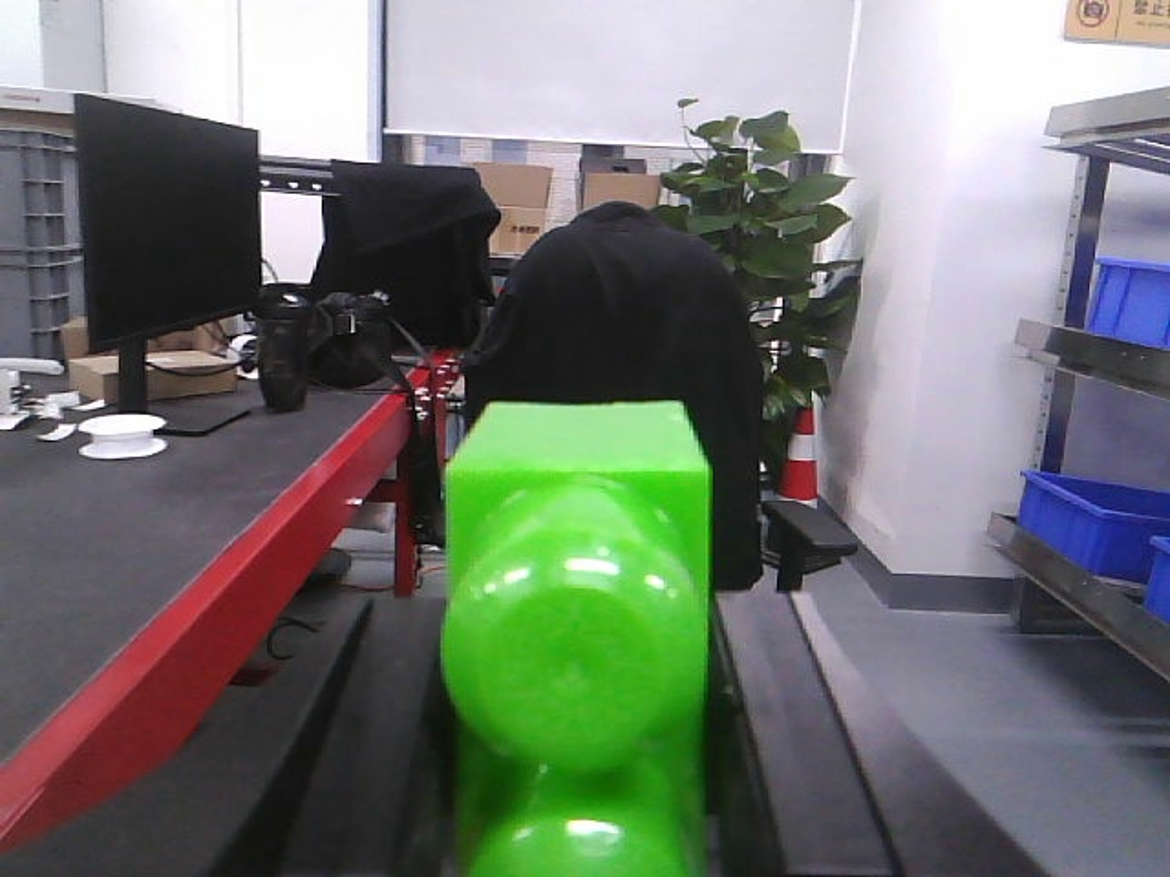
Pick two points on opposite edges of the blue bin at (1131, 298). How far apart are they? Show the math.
True span ≈ 16.7 cm
Opposite edges: (1127, 340), (1135, 261)
Span in pixels = √((1135 − 1127)² + (340 − 261)²) = 79 px
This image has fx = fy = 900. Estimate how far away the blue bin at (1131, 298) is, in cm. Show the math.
Distance from the camera = focal length × true span / span in pixels = 900 × 16.7 / 79 = 190.3 cm
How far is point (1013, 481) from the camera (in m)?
2.525
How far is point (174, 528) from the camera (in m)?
0.976
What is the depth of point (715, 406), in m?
1.640
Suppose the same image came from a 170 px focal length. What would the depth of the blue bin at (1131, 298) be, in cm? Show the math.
Distance from the camera = focal length × true span / span in pixels = 170 × 16.7 / 79 = 35.9 cm
